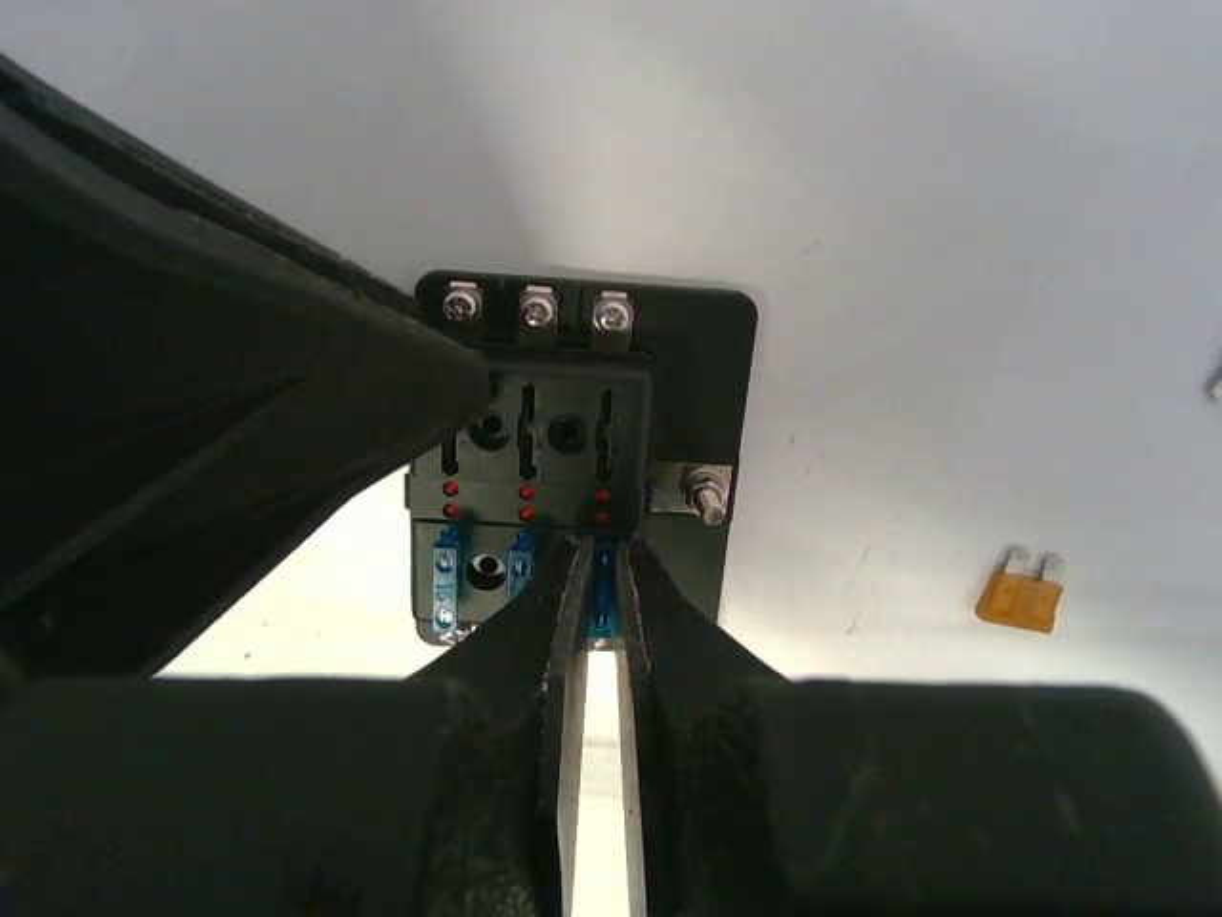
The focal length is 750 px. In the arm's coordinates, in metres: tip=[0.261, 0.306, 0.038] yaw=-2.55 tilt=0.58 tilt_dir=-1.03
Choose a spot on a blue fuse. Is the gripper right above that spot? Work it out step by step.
Blue fuse: pixel (447, 549)
Spot straight below the gripper: (588, 547)
Offset right in the image ~ -0.028 m
Offset up in the image ~ 0.000 m
Image right, in the arm's axes = (cos(yaw), sin(yaw)) = (cos(-2.55), sin(-2.55)) = (-0.830, -0.558)
Image up, in the arm's axes = (-sin(yaw), cos(yaw)) = (0.558, -0.830)
Move = offset right * image right + offset up * image up = -0.028 * (-0.830, -0.558) + 0.000 * (0.558, -0.830) = (0.023, 0.016) m
Goal = tip + move = (0.261, 0.306) + (0.023, 0.016) = (0.284, 0.322) m
Length of the move = sqrt(0.023**2 + 0.016**2) = 0.028 m
Lined up (within 0.02 m)? 0.028 >= 0.02, so no
